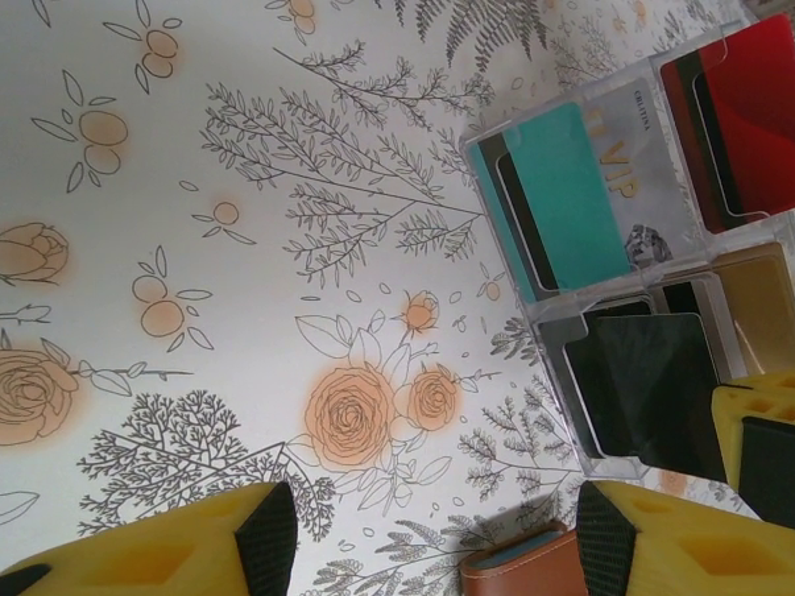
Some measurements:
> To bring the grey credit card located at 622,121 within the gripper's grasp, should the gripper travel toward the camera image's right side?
Yes.
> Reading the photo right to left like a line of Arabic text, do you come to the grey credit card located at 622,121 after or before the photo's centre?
Before.
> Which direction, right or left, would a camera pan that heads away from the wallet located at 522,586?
Left.
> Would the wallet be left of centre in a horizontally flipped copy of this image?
Yes.
